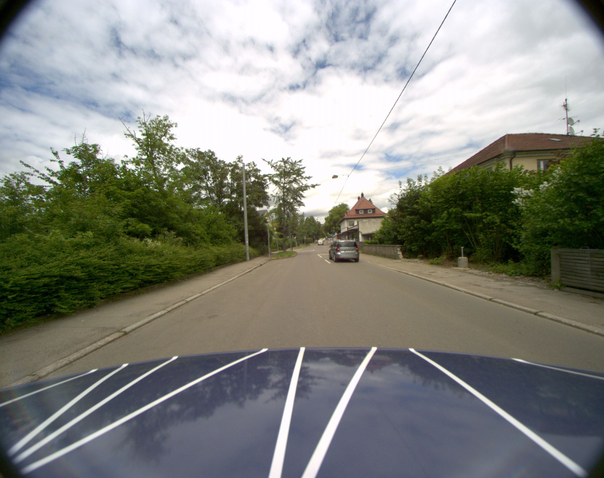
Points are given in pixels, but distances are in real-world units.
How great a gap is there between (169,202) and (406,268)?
1288 cm

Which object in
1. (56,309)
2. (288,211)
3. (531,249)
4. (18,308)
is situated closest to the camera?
(18,308)

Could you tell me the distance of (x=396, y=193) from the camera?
15.7m

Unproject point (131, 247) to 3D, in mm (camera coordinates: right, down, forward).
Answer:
(-6066, 227, 7483)

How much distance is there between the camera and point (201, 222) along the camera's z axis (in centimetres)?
1535

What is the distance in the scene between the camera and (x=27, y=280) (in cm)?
407

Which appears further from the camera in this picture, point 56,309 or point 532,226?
point 532,226

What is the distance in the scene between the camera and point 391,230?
17527 mm

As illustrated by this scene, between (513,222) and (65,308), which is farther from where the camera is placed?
(513,222)

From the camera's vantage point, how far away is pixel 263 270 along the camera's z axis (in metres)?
14.4

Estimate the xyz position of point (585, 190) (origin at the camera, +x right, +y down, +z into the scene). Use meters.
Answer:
(6.36, -1.15, 4.77)

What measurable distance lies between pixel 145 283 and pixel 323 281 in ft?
20.7

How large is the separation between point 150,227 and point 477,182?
616 inches

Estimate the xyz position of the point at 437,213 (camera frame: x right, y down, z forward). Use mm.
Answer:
(8638, -1772, 13595)

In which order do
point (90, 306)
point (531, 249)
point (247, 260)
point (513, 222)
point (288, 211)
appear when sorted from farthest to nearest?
1. point (288, 211)
2. point (247, 260)
3. point (513, 222)
4. point (531, 249)
5. point (90, 306)

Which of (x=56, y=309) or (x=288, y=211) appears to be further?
(x=288, y=211)

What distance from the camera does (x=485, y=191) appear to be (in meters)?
10.8

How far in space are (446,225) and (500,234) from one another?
2597 mm

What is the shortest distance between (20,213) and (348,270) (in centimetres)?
1153

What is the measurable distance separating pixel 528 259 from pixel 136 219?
17.5 m

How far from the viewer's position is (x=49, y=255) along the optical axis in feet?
16.4

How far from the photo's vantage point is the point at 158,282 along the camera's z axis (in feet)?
26.5

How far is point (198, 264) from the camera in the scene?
35.0ft
